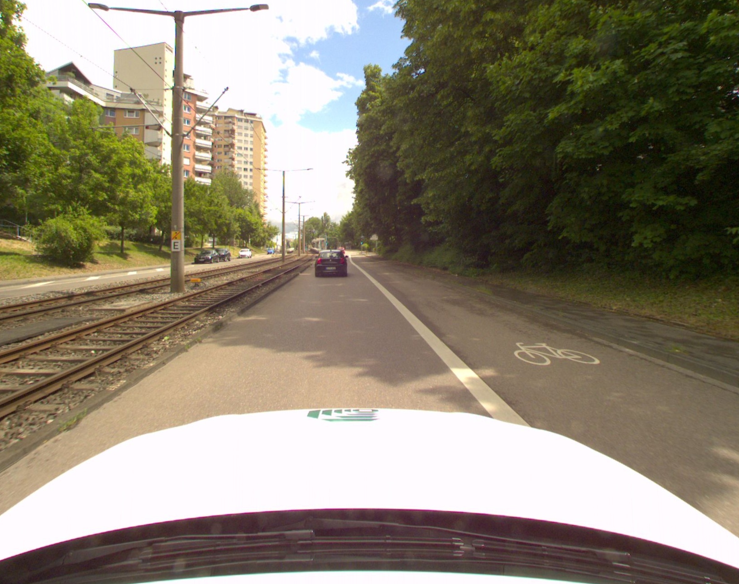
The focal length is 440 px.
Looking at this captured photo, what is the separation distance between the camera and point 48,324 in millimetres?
8220

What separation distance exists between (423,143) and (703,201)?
32.5 feet

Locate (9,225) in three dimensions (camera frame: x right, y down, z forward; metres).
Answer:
(-38.50, -6.96, 43.43)

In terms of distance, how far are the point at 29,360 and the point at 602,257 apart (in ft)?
44.4

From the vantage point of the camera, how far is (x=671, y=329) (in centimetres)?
769

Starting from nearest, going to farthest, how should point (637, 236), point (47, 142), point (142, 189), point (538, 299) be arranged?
point (637, 236)
point (538, 299)
point (47, 142)
point (142, 189)

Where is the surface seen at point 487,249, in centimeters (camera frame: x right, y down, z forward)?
(540, -203, 2081)

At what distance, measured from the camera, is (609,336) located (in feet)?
24.0

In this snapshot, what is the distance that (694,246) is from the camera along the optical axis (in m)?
9.84

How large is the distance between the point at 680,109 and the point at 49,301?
53.9ft

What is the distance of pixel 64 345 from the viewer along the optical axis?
22.8 feet

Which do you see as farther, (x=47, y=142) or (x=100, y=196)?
(x=100, y=196)

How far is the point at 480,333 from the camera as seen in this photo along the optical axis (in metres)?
7.85

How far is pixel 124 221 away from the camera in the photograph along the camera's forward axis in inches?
1406

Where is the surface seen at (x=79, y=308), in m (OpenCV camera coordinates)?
(-7.46, 0.42, 10.79)

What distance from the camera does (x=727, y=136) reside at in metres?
8.20

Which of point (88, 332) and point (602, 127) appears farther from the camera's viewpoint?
point (602, 127)

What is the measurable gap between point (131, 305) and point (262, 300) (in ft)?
11.2

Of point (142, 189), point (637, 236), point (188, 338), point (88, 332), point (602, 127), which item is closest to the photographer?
point (188, 338)

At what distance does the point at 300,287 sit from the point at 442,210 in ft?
21.7

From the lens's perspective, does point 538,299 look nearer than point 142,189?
Yes

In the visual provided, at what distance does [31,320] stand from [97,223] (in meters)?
21.8

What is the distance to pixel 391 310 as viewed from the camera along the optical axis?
1072cm
